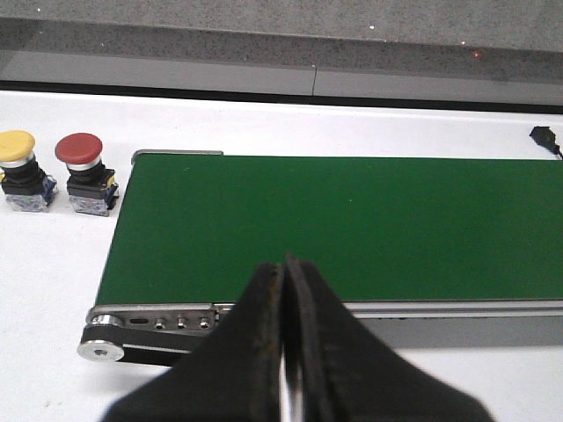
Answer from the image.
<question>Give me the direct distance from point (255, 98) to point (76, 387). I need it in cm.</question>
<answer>distance from point (255, 98) to point (76, 387) is roughly 39.1 cm</answer>
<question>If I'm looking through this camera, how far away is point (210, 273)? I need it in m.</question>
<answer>Point (210, 273) has a depth from the camera of 0.306 m.</answer>
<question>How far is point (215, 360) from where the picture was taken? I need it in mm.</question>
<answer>From the lens, point (215, 360) is about 71 mm away.</answer>
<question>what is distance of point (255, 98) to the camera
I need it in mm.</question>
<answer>The camera is separated from point (255, 98) by 577 mm.</answer>
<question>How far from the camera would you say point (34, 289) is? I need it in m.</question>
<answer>Looking through the camera, point (34, 289) is about 0.362 m away.</answer>
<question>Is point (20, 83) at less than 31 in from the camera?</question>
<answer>yes</answer>
